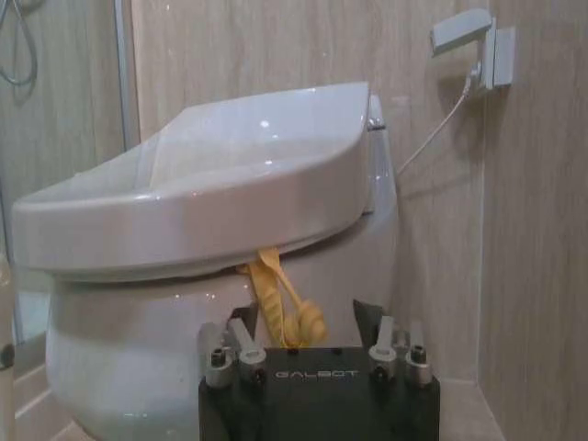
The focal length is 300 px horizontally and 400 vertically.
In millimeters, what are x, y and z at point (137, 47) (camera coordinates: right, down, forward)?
(-491, -407, 886)

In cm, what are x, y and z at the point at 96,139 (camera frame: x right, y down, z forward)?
(-60.8, -19.7, 87.6)

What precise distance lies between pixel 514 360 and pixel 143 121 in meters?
1.02

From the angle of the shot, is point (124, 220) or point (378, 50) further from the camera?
point (378, 50)

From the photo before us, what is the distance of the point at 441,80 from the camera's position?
0.71 metres

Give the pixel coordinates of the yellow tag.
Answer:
(286, 299)

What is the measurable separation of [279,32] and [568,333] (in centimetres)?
74.8

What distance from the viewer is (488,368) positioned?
634mm

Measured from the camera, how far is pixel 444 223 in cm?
74.6

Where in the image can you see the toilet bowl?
[138,354]

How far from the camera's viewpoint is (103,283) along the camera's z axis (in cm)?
21.3

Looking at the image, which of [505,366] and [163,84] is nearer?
[505,366]

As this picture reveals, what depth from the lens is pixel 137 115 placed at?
35.52 inches

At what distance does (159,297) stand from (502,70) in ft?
2.12

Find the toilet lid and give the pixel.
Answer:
(230, 184)

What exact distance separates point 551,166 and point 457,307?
1.321 ft

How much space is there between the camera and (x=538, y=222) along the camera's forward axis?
0.43 meters

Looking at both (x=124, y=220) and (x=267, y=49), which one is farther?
(x=267, y=49)

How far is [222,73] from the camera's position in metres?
0.83

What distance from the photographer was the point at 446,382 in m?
0.72
